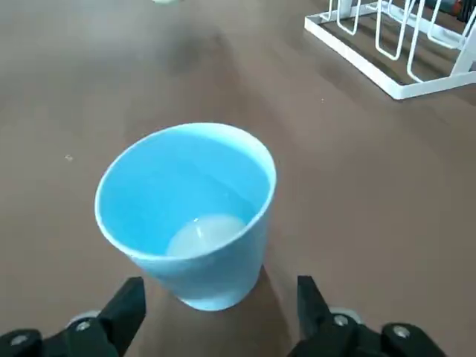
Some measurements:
How far away is the small light-blue cup from the hand's fingertips?
(a) 137 millimeters (b) 63 millimeters

b

